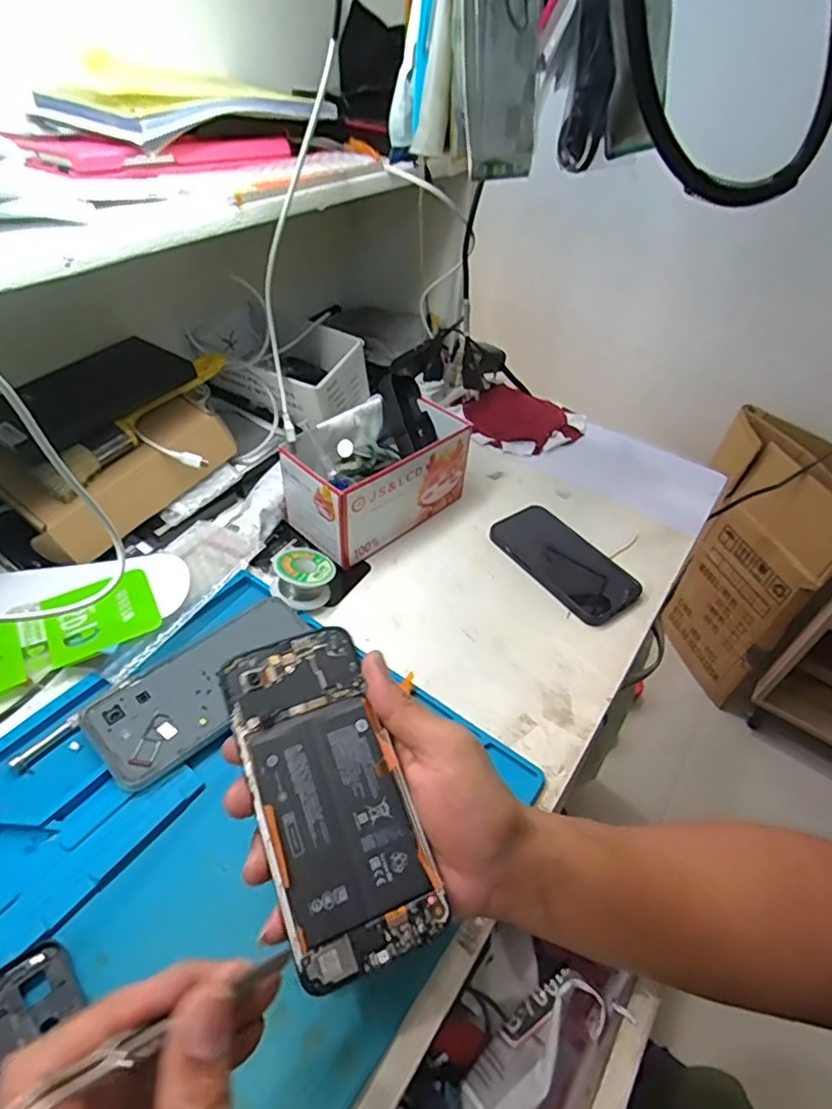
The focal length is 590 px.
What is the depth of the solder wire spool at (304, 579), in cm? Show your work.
Edges: (272, 571), (337, 571)
Physical size across the line of sight ≈ 5.9 cm
Size in pixels = 337 - 272 = 65 px
Depth = focal length * physical size / size in pixels = 590 * 5.9 / 65 = 53.6 cm
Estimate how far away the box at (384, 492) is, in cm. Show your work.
Edges: (285, 505), (469, 454)
Physical size across the line of sight ≈ 19.5 cm
Size in pixels = sqrt((469 - 285)^2 + (505 - 454)^2) = 191 px
Depth = focal length * physical size / size in pixels = 590 * 19.5 / 191 = 60.2 cm
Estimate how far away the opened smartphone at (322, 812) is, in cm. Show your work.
Edges: (280, 640), (382, 967)
Physical size across the line of sight ≈ 17.9 cm
Size in pixels = sqrt((382 - 280)^2 + (967 - 640)^2) = 343 px
Depth = focal length * physical size / size in pixels = 590 * 17.9 / 343 = 30.8 cm
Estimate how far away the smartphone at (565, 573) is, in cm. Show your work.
Edges: (510, 516), (622, 613)
Physical size across the line of sight ≈ 14.9 cm
Size in pixels = sqrt((622 - 510)^2 + (613 - 516)^2) = 148 px
Depth = focal length * physical size / size in pixels = 590 * 14.9 / 148 = 59.4 cm
